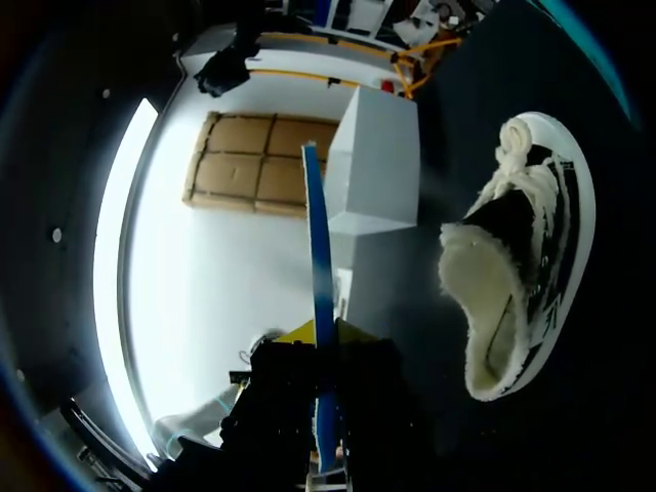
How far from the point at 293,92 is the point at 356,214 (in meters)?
1.847

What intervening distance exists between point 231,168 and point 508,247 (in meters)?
1.653

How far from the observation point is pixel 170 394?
1.280 m

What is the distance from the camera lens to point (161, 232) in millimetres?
1409

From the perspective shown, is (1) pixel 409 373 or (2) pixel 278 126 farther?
(2) pixel 278 126

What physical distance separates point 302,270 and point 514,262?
59.75 inches

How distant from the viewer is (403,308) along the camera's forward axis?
38.4 centimetres

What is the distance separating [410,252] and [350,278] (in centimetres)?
88.0

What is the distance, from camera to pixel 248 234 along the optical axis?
1.515 metres

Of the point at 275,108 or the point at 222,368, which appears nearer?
the point at 222,368

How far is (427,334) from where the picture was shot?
0.292 meters

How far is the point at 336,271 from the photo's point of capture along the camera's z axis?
153.7 cm

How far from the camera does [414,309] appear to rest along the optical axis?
0.345m

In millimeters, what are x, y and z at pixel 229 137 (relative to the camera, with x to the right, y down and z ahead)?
(-773, -821, 1427)

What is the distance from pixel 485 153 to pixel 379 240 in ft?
1.198

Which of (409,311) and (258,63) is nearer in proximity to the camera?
(409,311)

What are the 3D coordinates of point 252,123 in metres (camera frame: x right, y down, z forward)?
(-0.597, -0.945, 1.456)

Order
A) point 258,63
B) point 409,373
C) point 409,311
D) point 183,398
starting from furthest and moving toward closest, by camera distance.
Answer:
point 258,63 > point 183,398 > point 409,311 > point 409,373

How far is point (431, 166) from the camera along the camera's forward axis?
345mm

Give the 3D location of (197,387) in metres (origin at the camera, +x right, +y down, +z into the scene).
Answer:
(-1.170, 1.294, 1.352)

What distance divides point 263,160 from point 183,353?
170.9cm

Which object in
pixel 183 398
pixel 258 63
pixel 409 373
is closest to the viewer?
pixel 409 373

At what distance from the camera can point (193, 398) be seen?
1327mm
